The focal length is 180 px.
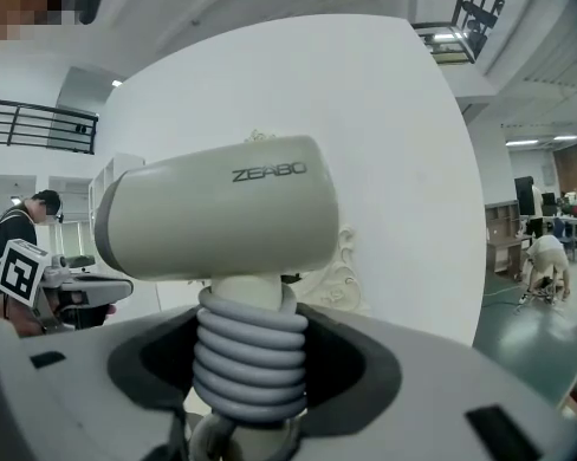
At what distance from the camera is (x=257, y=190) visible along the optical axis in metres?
0.07

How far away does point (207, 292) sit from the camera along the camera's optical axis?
0.09m

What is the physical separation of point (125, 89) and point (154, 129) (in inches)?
55.27

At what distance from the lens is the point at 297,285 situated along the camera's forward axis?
69.6cm

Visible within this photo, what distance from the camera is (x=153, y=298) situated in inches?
43.01

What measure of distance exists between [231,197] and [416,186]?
0.65 metres

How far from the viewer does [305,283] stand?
0.68m

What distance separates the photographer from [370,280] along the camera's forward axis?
0.60 meters

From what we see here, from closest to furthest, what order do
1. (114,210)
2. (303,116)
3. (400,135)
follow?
(114,210)
(400,135)
(303,116)

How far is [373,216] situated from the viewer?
585 millimetres

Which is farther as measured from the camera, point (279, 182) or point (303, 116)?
point (303, 116)

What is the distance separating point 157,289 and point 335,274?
1.30 metres

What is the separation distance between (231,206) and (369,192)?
59.9cm

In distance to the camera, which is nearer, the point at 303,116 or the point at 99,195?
the point at 303,116

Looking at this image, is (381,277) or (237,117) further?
(237,117)

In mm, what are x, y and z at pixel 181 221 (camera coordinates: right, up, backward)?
(-48, 4, -70)

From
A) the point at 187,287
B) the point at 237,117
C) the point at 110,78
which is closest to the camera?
the point at 237,117

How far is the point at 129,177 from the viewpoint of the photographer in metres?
0.07

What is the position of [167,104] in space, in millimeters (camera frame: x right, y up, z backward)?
(-826, 903, -900)

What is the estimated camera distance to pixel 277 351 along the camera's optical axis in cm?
7.7

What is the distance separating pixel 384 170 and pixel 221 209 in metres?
0.63

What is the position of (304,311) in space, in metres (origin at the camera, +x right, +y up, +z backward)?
(0.010, -0.045, -0.097)

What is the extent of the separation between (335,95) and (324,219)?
716 millimetres
